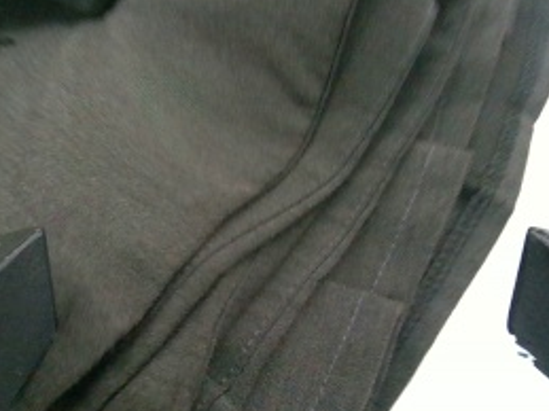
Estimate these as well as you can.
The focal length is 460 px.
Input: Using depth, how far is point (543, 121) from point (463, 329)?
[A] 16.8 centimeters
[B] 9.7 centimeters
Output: B
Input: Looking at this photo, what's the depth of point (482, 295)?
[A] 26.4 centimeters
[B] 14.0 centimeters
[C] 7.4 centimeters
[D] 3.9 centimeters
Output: B
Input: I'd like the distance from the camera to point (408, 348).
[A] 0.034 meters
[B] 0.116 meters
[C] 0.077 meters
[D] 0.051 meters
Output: B
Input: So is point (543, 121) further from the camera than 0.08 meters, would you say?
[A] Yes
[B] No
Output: A
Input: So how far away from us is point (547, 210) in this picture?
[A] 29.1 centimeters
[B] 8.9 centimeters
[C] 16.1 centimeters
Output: C
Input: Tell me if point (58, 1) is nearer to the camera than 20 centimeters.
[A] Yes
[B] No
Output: A
